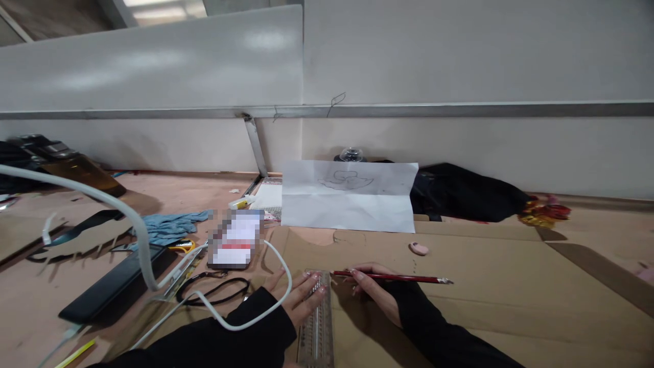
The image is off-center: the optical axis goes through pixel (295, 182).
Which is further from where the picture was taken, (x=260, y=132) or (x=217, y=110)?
(x=260, y=132)

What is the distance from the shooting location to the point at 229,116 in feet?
1.399

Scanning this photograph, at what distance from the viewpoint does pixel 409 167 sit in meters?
0.350

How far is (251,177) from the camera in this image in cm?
58.4

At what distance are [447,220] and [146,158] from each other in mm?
1021

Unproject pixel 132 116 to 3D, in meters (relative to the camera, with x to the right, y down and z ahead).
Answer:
(-0.477, -0.256, 0.469)

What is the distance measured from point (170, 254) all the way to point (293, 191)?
314mm

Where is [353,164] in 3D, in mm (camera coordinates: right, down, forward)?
(127, -50, 347)

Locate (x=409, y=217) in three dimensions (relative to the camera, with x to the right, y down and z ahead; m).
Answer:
(0.259, 0.104, 0.360)

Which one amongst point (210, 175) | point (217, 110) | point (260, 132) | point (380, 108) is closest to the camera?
point (380, 108)

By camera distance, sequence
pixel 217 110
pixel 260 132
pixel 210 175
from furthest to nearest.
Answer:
1. pixel 210 175
2. pixel 260 132
3. pixel 217 110

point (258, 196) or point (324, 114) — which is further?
point (258, 196)

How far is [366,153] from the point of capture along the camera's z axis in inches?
18.41

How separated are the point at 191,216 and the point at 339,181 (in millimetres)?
395

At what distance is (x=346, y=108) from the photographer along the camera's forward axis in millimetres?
368

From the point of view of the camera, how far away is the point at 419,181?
1.378 ft

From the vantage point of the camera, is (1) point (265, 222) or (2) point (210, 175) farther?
(2) point (210, 175)

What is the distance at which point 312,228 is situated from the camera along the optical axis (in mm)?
380

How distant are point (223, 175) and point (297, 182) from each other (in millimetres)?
372

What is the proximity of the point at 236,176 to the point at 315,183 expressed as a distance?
0.356m

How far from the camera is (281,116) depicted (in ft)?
1.345

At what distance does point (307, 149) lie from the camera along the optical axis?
0.483 m

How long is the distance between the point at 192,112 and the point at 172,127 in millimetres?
116
